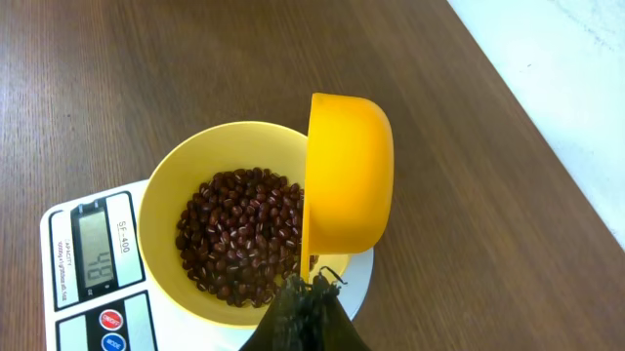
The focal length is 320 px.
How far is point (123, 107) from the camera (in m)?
0.285
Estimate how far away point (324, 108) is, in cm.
11.0
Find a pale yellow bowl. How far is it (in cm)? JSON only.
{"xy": [244, 144], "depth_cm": 21.3}
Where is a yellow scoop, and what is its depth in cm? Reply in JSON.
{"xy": [348, 185], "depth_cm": 10.1}
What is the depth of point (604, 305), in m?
0.282
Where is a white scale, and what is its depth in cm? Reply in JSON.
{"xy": [111, 313], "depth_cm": 19.9}
